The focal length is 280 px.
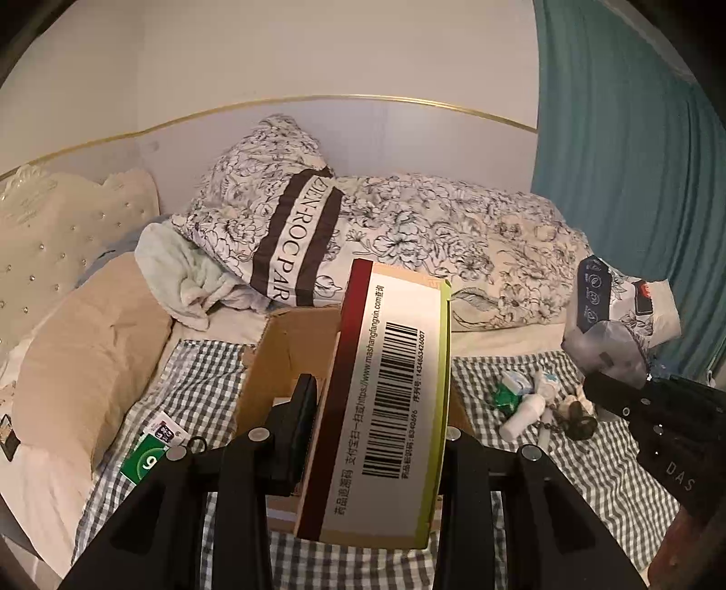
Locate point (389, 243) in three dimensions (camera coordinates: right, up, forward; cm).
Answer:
(7.4, 13.6, 54.6)

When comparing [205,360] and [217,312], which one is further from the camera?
[217,312]

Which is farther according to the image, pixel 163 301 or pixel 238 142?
pixel 238 142

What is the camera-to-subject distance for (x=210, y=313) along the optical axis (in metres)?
0.64

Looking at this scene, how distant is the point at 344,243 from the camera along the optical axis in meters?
0.53

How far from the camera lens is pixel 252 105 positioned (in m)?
0.96

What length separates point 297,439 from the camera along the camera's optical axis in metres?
0.08

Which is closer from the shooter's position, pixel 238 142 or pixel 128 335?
pixel 128 335

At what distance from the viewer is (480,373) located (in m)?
0.49

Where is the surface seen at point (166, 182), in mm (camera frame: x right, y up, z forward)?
(-1018, 710, 1170)

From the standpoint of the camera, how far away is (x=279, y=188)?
0.56 m

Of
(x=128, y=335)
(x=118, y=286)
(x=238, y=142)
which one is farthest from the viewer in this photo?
(x=238, y=142)

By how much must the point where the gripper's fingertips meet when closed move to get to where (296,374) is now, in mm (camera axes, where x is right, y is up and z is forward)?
(-96, -72, 336)

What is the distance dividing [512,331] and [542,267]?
0.20 meters

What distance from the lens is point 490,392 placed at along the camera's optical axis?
454mm

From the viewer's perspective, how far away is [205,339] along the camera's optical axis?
0.56 meters

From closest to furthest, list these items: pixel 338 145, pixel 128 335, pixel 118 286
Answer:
pixel 128 335, pixel 118 286, pixel 338 145

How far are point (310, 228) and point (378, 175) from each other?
77.0 centimetres

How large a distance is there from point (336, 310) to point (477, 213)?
1.873ft

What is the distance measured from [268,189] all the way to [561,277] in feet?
2.55

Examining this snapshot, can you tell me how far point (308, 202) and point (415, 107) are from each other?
2.740ft

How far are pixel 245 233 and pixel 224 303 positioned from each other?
0.658 ft

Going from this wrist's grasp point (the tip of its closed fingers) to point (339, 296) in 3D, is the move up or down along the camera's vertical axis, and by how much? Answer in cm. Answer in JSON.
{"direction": "up", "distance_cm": 6.3}

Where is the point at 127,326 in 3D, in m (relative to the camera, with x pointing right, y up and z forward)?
(-0.453, -0.029, 0.430)

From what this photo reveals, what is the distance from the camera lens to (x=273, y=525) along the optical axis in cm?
23.5

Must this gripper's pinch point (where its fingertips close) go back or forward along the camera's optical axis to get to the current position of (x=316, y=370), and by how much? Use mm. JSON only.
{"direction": "forward", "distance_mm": 331}

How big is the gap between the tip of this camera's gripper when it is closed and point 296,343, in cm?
31.4
